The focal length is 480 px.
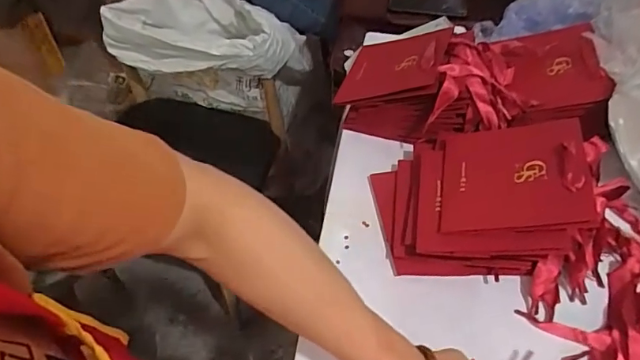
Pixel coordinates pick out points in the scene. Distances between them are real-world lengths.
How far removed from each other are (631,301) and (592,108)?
0.23 metres

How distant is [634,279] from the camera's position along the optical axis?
51.0cm

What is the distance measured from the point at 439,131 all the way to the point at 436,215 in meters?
0.15

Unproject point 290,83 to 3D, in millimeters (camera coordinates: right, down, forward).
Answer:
(-92, -300, 1492)

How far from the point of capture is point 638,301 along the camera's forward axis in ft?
1.64

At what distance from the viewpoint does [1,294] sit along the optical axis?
16.1 cm

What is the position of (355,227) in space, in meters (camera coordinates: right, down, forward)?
(0.041, 0.056, 0.565)

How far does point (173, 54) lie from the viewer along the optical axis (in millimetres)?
1157

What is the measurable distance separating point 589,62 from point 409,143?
0.808ft

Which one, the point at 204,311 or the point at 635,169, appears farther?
the point at 204,311

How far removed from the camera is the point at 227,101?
133.1cm

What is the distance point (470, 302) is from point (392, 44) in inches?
14.80

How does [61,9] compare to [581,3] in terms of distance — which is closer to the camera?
[581,3]

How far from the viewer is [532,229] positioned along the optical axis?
1.477ft

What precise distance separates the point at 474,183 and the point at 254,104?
35.52 inches

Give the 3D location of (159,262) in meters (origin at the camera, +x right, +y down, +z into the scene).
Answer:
(-0.513, 0.263, 1.538)

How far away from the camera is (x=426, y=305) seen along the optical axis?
52.2cm

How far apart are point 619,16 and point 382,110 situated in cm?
33.1

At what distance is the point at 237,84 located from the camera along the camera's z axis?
49.61 inches

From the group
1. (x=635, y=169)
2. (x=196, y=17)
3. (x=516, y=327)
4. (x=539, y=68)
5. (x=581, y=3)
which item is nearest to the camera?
(x=516, y=327)

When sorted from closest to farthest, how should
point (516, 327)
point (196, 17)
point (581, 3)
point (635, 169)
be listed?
point (516, 327) < point (635, 169) < point (581, 3) < point (196, 17)

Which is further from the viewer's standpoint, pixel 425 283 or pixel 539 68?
pixel 539 68

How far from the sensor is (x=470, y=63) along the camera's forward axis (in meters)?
0.60
